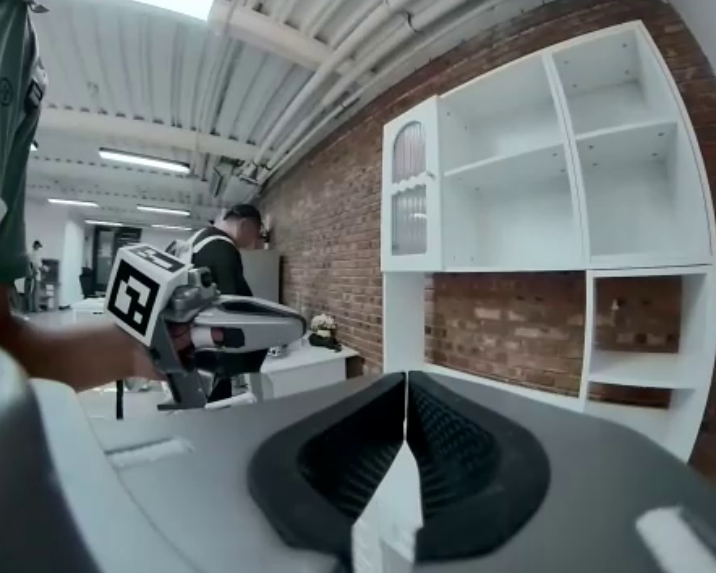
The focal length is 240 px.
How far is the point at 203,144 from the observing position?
9.124 feet

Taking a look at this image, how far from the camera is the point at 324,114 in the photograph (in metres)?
1.831

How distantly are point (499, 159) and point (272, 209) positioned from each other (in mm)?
3474

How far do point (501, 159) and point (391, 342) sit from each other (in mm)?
809

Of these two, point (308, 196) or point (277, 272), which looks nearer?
point (308, 196)

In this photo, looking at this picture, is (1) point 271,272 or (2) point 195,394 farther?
(1) point 271,272

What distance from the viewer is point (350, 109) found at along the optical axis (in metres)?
1.773

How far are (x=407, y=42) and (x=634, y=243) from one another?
60.73 inches

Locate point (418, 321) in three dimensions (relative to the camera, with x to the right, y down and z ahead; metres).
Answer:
(0.279, 0.167, 1.132)

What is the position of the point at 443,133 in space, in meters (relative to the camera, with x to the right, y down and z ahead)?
(0.291, -0.552, 0.745)

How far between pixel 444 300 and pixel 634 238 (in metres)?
0.820

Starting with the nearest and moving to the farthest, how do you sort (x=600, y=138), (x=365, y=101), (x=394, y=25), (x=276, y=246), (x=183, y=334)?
(x=183, y=334) → (x=600, y=138) → (x=394, y=25) → (x=365, y=101) → (x=276, y=246)

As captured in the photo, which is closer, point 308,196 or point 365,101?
point 365,101

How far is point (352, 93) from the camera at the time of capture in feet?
5.162

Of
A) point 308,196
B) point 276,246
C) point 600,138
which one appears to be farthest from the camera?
point 276,246

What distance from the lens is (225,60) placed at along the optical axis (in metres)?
1.527

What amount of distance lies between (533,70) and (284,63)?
2.069m

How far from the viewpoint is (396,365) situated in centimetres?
105.9

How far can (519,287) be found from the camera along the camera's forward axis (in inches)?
32.66

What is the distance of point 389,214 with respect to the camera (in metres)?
0.962

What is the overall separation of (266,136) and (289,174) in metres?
0.630

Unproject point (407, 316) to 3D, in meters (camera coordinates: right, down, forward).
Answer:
(0.216, 0.136, 1.084)

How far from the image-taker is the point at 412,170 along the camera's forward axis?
0.851 metres
